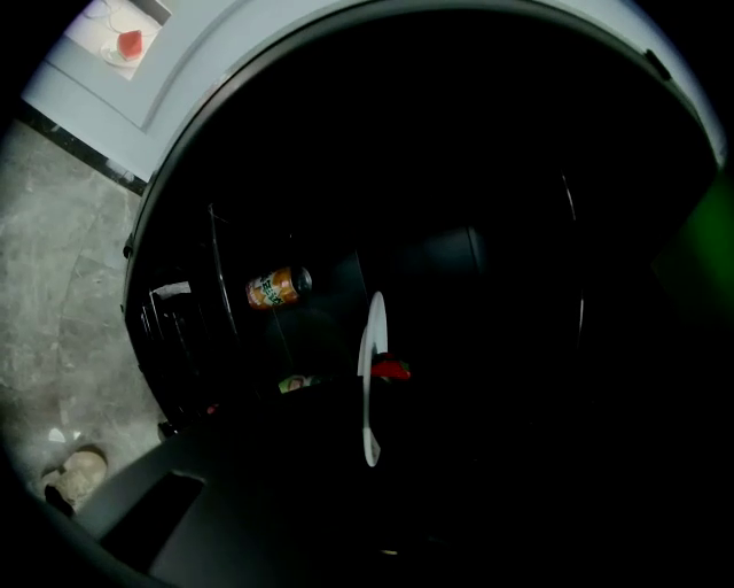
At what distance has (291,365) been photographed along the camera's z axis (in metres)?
0.348

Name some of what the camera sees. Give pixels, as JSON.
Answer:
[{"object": "white plate", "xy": [373, 346]}, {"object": "orange can", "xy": [279, 288]}, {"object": "strawberries", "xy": [392, 370]}]
